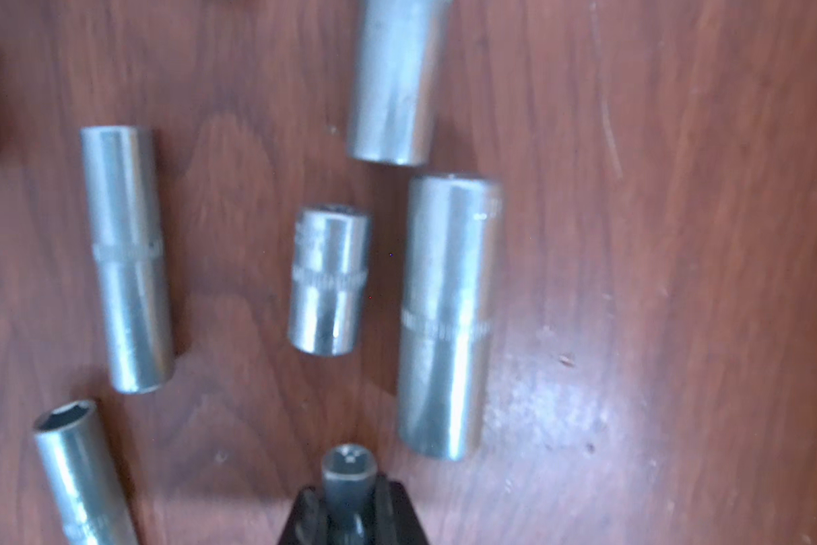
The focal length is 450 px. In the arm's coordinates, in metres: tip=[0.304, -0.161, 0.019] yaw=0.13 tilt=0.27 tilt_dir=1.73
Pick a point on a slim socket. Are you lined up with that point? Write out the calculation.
Slim socket: pixel (118, 170)
Going straight down, the gripper lands at: (357, 488)
Offset right in the picture ≈ -0.042 m
Offset up in the picture ≈ 0.063 m
Picture right, in the arm's axes = (cos(yaw), sin(yaw)) = (cos(0.13), sin(0.13)) = (0.992, 0.130)
Picture up, in the arm's axes = (-sin(yaw), cos(yaw)) = (-0.130, 0.992)
Move = offset right · picture right + offset up · picture up = -0.042 · (0.992, 0.130) + 0.063 · (-0.130, 0.992) = (-0.050, 0.057) m
Goal = tip + move = (0.304, -0.161) + (-0.050, 0.057) = (0.254, -0.104) m
Length of the move = √((-0.050)² + 0.057²) = 0.076 m
Lined up (within 0.02 m)? 0.076 ≥ 0.02, so no
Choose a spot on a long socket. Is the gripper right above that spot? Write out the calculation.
Long socket: pixel (455, 204)
Going straight down, the gripper lands at: (357, 488)
Offset right in the picture ≈ 0.017 m
Offset up in the picture ≈ 0.057 m
Picture right, in the arm's axes = (cos(yaw), sin(yaw)) = (cos(0.13), sin(0.13)) = (0.992, 0.130)
Picture up, in the arm's axes = (-sin(yaw), cos(yaw)) = (-0.130, 0.992)
Move = offset right · picture right + offset up · picture up = 0.017 · (0.992, 0.130) + 0.057 · (-0.130, 0.992) = (0.009, 0.059) m
Goal = tip + move = (0.304, -0.161) + (0.009, 0.059) = (0.313, -0.102) m
Length of the move = √(0.009² + 0.059²) = 0.060 m
Lined up (within 0.02 m)? 0.060 ≥ 0.02, so no
